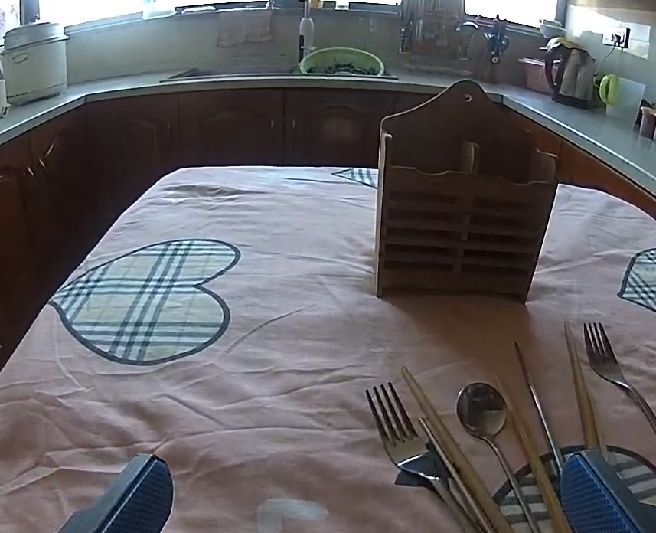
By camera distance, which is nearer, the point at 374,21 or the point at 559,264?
the point at 559,264

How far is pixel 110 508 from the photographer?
80mm

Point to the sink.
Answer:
(227, 73)

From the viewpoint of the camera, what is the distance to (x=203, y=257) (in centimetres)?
39.3

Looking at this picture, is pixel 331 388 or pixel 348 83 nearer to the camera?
pixel 331 388

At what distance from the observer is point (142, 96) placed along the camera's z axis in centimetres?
140.8

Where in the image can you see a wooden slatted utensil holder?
(463, 201)

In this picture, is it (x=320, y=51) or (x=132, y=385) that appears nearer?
(x=132, y=385)

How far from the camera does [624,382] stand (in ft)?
0.95

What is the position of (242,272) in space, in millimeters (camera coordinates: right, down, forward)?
(-66, 4, 379)

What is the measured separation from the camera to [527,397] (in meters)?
0.27

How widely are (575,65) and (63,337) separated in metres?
1.75

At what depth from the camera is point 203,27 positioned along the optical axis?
5.928 ft

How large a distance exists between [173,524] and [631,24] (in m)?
2.14

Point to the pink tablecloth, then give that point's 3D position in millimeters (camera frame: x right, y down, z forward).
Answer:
[208, 394], at (-64, 67, 252)

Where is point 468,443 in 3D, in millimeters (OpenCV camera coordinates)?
(72, 91, 236)

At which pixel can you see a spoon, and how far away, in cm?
(481, 409), 26.0 cm

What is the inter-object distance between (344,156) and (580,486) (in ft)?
4.59

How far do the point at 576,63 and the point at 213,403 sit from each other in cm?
172.3

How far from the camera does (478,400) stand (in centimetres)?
26.7

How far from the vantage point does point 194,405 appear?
24.4 cm
